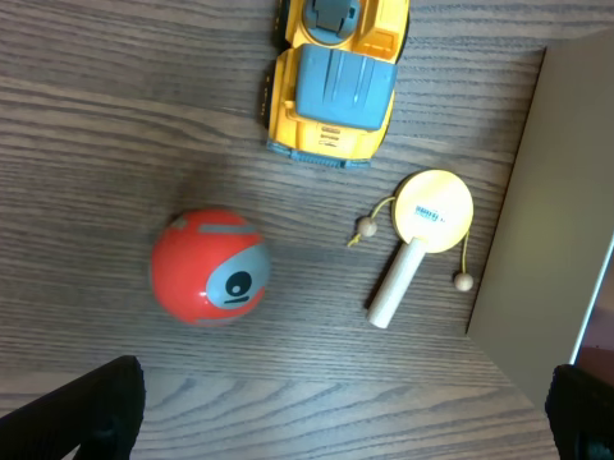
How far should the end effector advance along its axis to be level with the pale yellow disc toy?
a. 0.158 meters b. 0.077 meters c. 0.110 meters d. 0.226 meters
a
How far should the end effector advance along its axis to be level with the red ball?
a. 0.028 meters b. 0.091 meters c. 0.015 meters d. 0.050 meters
b
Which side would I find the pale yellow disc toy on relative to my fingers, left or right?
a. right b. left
a
